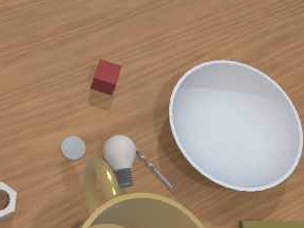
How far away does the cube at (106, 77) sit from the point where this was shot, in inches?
The camera is 14.2 inches from the cube at (106, 77).

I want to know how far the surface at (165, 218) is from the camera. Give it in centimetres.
The surface at (165, 218) sits about 26.4 centimetres away.

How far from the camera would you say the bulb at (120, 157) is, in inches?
It's roughly 13.0 inches from the lens.

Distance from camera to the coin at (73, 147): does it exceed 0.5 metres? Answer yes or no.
No.

